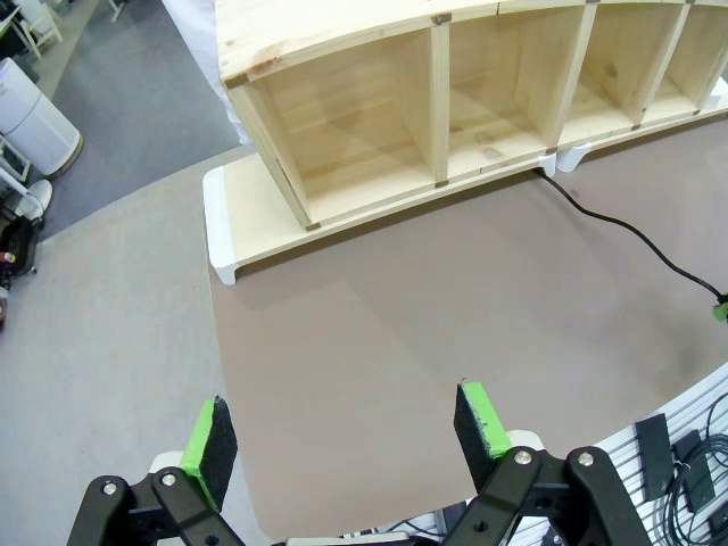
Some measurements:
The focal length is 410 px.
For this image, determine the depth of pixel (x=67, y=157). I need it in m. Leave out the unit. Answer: 2.07
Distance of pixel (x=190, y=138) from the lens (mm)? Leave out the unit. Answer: 1967
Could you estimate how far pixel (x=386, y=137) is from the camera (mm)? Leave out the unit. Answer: 603
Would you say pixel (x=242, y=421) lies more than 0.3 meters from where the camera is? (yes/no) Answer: Yes
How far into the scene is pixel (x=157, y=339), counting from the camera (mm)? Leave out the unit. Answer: 1565
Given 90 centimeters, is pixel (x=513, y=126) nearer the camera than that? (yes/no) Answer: Yes
